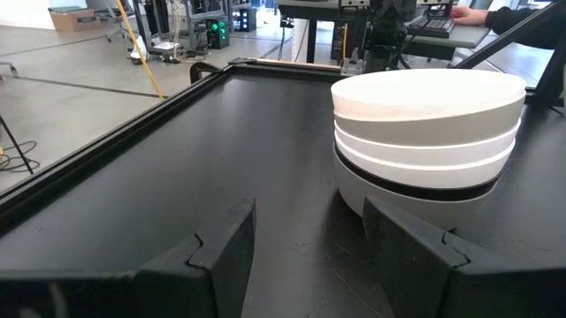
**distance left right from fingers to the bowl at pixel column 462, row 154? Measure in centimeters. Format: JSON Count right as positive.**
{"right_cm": 12.0}

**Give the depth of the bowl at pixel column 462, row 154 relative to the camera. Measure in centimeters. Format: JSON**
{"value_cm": 20.9}

